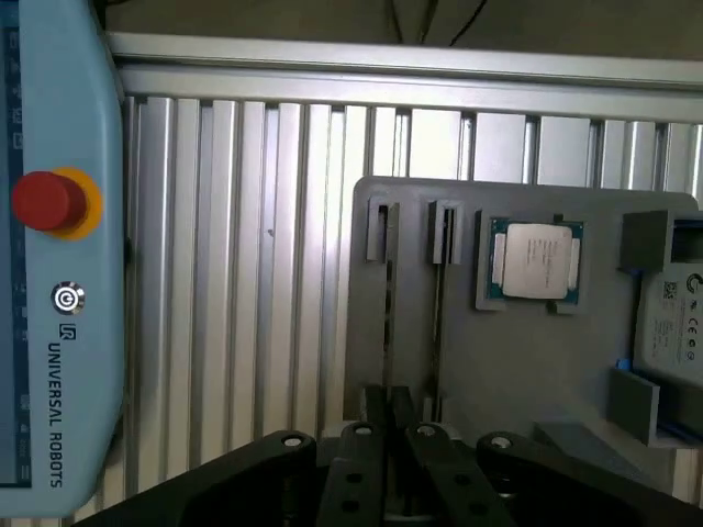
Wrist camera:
A string stretched from the labelled drive at pixel (677, 318) to the grey holder at pixel (526, 373) would measure 83 millimetres.
A string stretched from the ram at pixel (388, 318) to the processor chip at pixel (535, 259) would measure 90 millimetres.
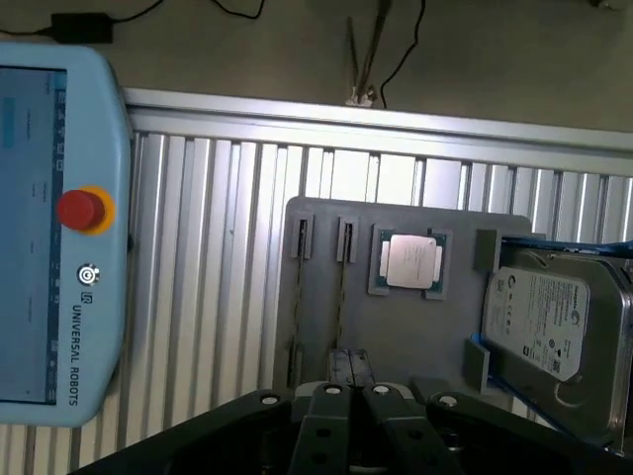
A string stretched from the blue teach pendant at pixel (49, 237) to the ram at pixel (342, 301) would measure 238 millimetres.
A string stretched from the spot at (511, 205) to the spot at (307, 63) would measure 984 millimetres.
